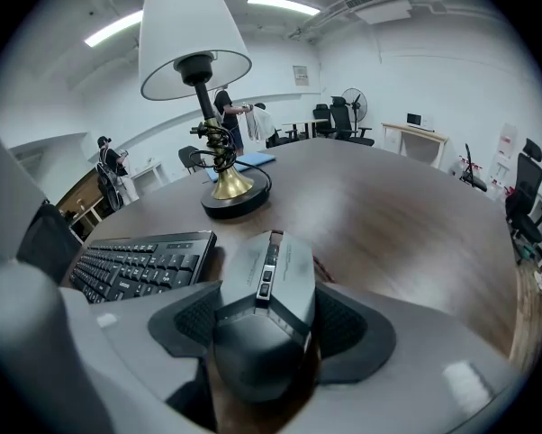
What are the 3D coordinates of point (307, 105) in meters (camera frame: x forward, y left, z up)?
(3.259, -1.091, 3.255)

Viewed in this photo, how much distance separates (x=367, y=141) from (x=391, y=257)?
2.586 m

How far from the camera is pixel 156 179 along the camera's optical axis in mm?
2590

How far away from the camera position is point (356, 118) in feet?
8.240

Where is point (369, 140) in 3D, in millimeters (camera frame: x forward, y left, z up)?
(1849, -1692, 1306)

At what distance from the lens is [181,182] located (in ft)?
1.528

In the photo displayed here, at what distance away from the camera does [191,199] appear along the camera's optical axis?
315mm

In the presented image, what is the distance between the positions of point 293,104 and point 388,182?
4190mm

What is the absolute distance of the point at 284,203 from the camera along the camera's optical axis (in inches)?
8.84

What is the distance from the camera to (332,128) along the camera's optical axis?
136.18 inches

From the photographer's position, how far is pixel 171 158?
2.615 meters

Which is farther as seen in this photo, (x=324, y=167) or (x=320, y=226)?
(x=324, y=167)

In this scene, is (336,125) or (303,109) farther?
(303,109)

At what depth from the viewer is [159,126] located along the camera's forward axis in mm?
2117

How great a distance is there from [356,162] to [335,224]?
0.887 feet

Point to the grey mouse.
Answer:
(266, 317)

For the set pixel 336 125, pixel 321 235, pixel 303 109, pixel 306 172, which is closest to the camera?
pixel 321 235
